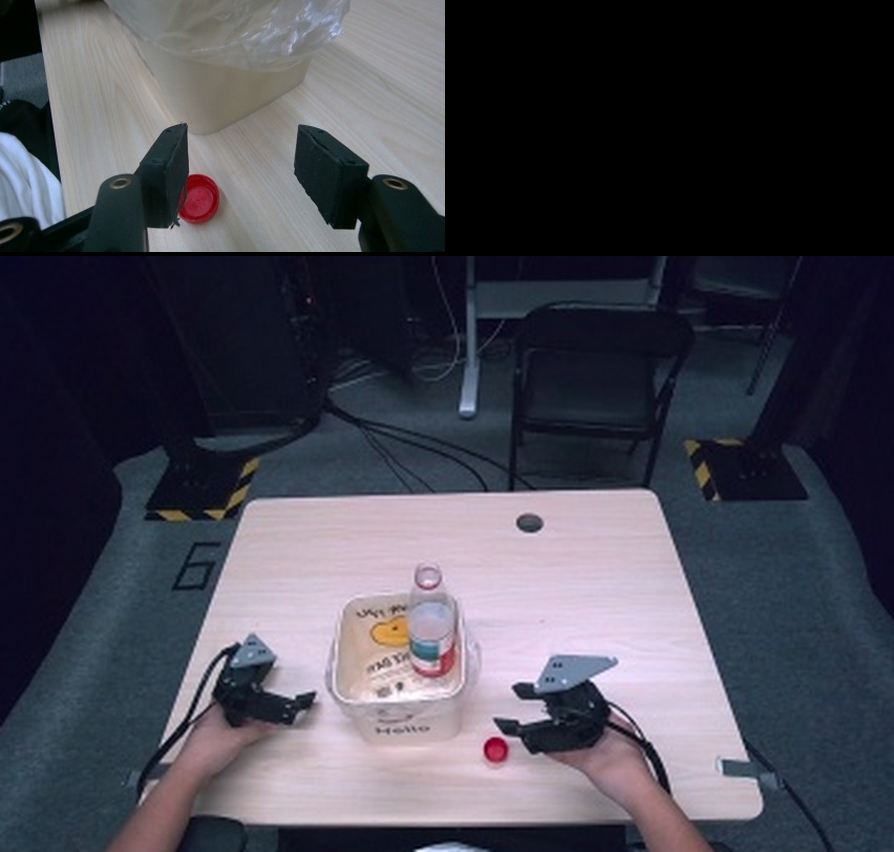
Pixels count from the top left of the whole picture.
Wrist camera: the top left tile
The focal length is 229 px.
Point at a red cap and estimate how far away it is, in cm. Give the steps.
Position in the image: (200, 199)
Edges: (195, 223), (207, 176)
Span in the image = √((207 - 195)² + (223 - 176)²) = 49 px
Real span ≈ 3.2 cm
Depth = focal length · real span / span in the image = 229 · 3.2 / 49 = 15.0 cm
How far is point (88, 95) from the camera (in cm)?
23.6
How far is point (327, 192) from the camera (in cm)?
7.8
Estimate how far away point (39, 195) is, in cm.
20.9
